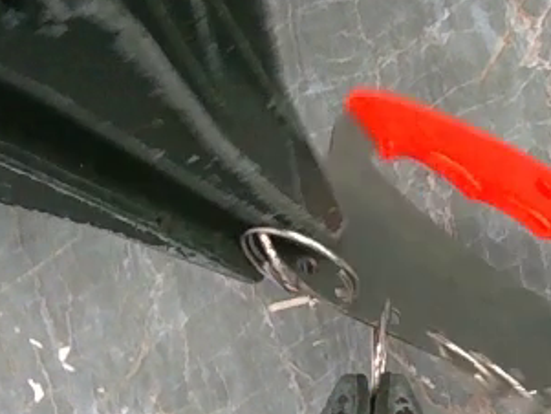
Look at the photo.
Give me the depth of pixel 242,363. (Unit: centimeters) Number only. Answer: 33.5
Q: distance between pixel 138,323 and pixel 517,39 (centimeters)? Number only. Answer: 20.1
Can you tell if pixel 321,376 is more than 10 cm away from the camera? Return a boolean. Answer: True
distance pixel 330,77 and pixel 165,90
(Unit: centimeters) Number only. Answer: 22.0
What's the as-the-crow-flies distance from pixel 103,105 to pixel 321,376 (centimeters)? Number only. Answer: 22.8
In this picture, how far from the camera is pixel 330,77 (centimeters)? Number only. Answer: 32.3
Depth estimate for pixel 165,90, please. (Unit: centimeters) Number only. Answer: 10.9
